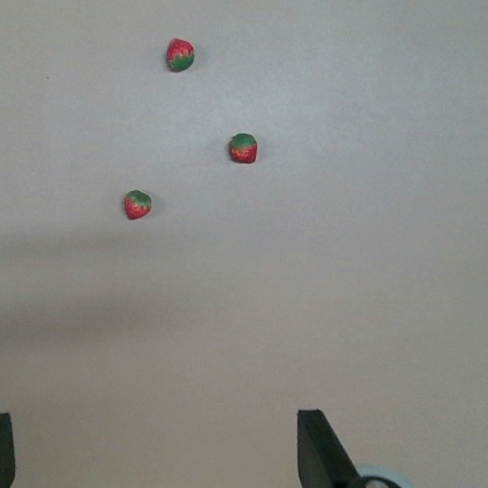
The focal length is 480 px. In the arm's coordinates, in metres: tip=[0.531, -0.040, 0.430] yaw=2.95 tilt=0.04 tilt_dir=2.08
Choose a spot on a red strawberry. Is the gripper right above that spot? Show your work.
Red strawberry: at (244, 144)
Spot straight below the gripper: (166, 239)
Offset right in the image ≈ 0.093 m
Offset up in the image ≈ 0.115 m
Image right, in the arm's axes = (cos(yaw), sin(yaw)) = (cos(2.95), sin(2.95)) = (-0.982, 0.190)
Image up, in the arm's axes = (-sin(yaw), cos(yaw)) = (-0.190, -0.982)
Move = offset right × image right + offset up × image up = 0.093 × (-0.982, 0.190) + 0.115 × (-0.190, -0.982) = (-0.113, -0.095) m
Target = tip + move = (0.531, -0.040) + (-0.113, -0.095) = (0.418, -0.135) m
Length of the move = √((-0.113)² + (-0.095)²) = 0.148 m
Lined up (within 0.02 m)? 0.148 ≥ 0.02, so no
